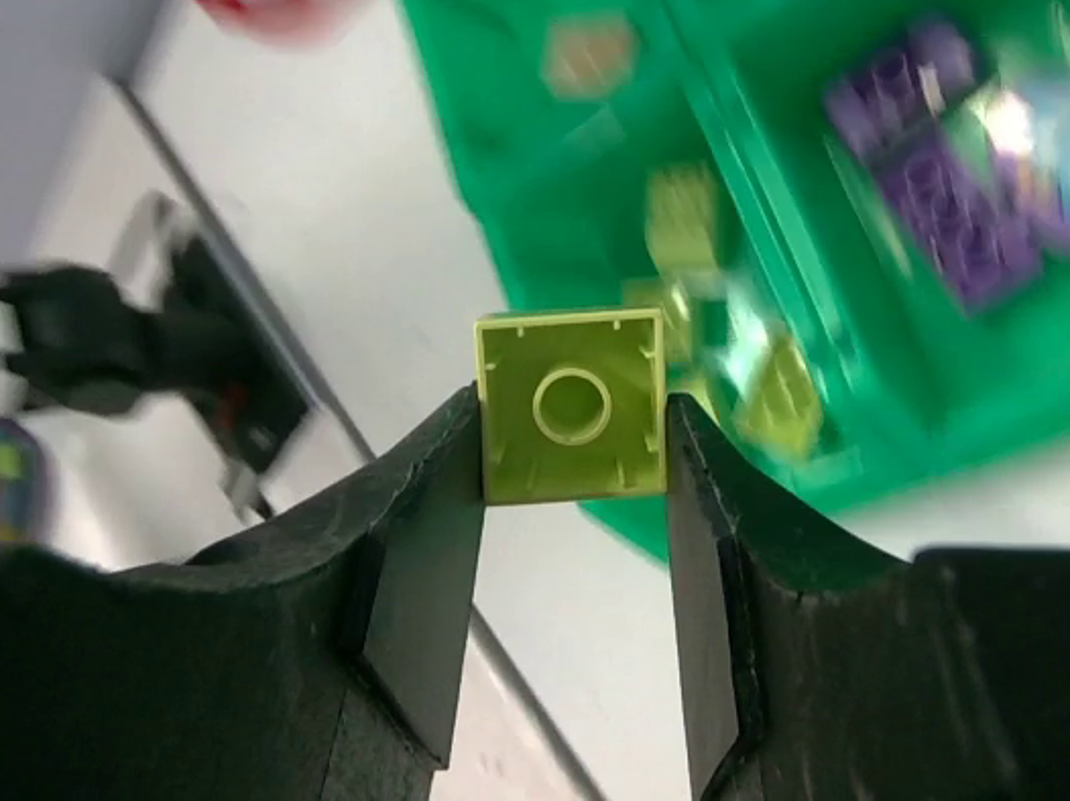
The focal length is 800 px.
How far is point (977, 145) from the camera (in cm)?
29.5
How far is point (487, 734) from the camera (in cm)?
44.9
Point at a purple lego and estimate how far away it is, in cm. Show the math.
Position in the image: (930, 68)
Edge pixels: (879, 55), (926, 119)
Size in pixels = sqrt((926 - 879)^2 + (119 - 55)^2) = 79 px
Physical size: about 3.2 cm
Distance from the camera = focal length * physical size / size in pixels = 800 * 3.2 / 79 = 32.4 cm
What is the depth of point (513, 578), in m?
0.445
